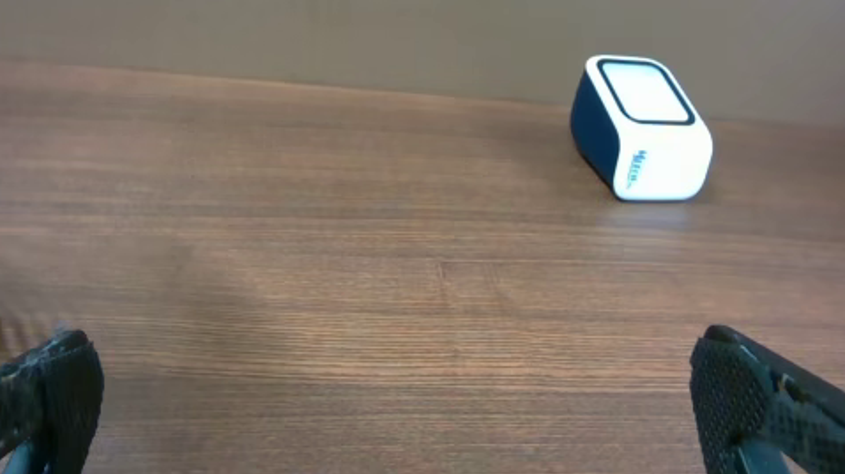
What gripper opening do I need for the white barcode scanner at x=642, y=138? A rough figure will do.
12 centimeters.
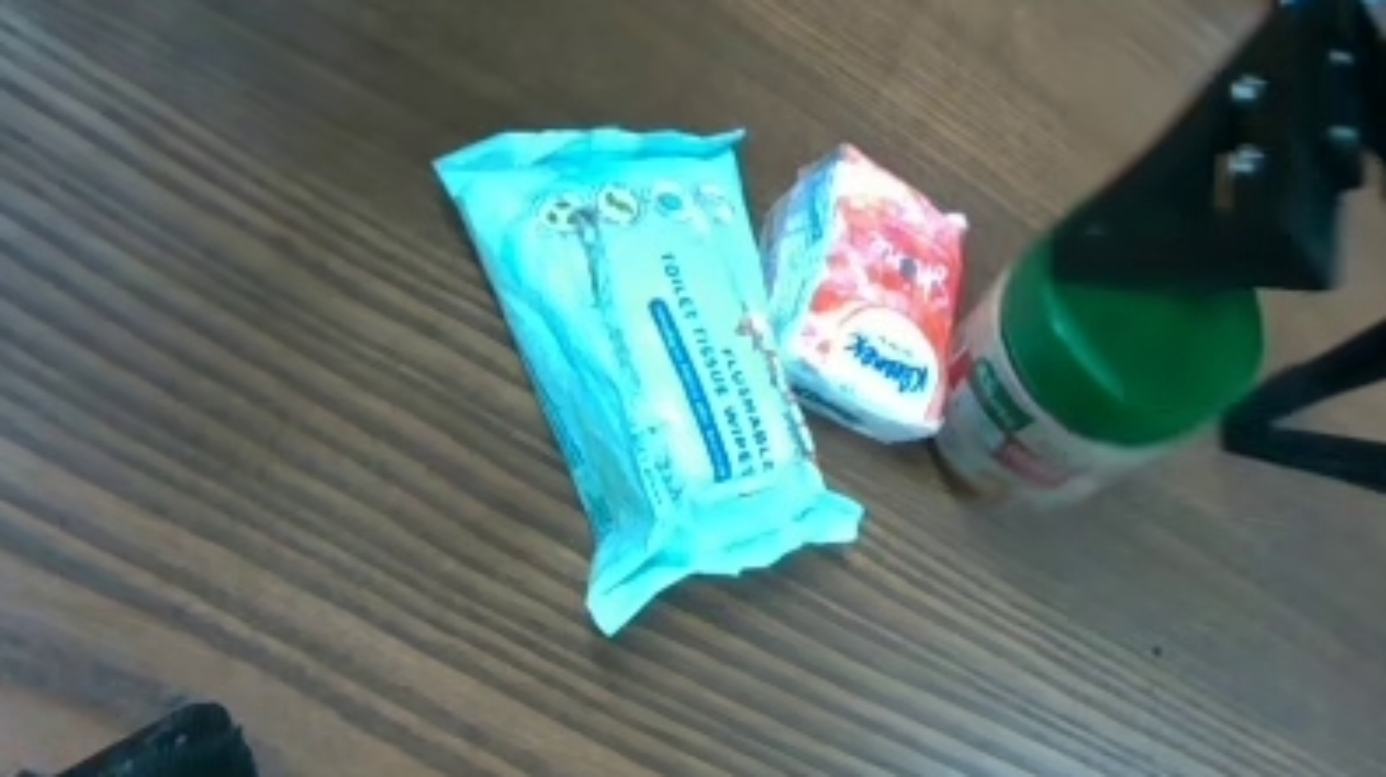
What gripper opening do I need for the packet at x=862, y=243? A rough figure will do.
5 centimeters.
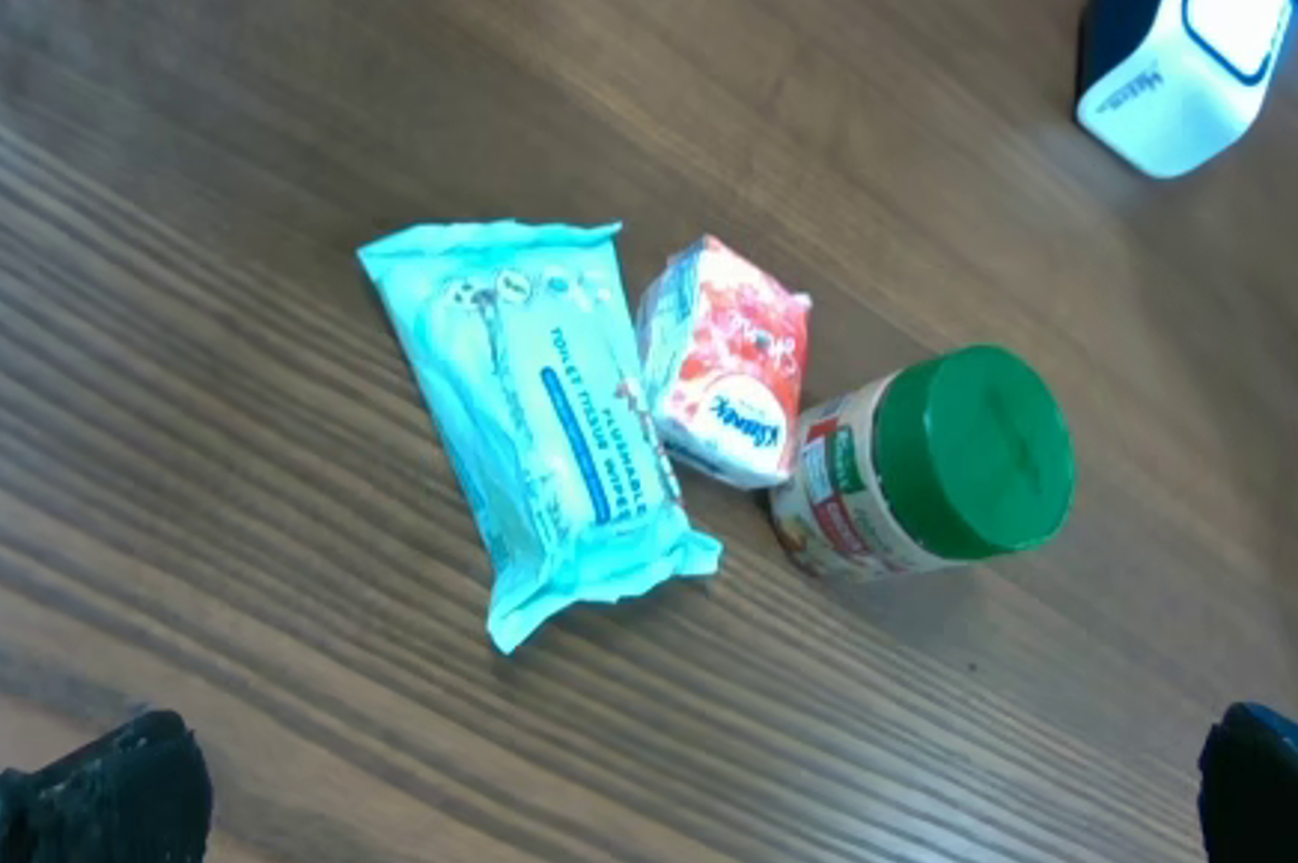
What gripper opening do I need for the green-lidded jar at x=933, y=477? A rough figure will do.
6 centimeters.
